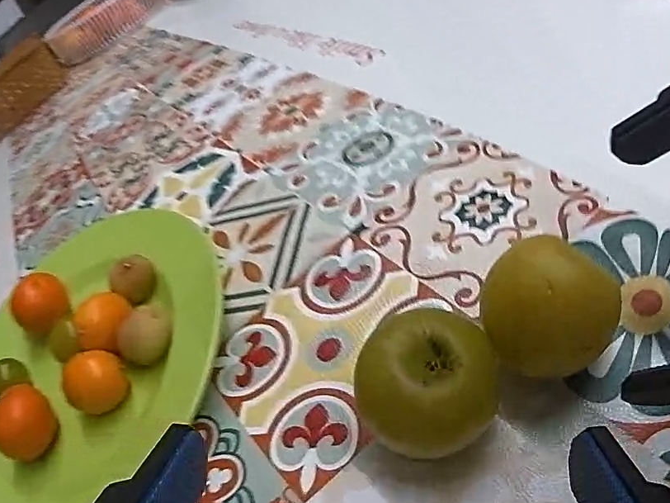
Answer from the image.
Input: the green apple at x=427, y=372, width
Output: 4.5 centimeters.
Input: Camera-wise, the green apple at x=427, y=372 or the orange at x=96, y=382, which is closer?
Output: The green apple.
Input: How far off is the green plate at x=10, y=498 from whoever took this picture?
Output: 19.9 centimeters.
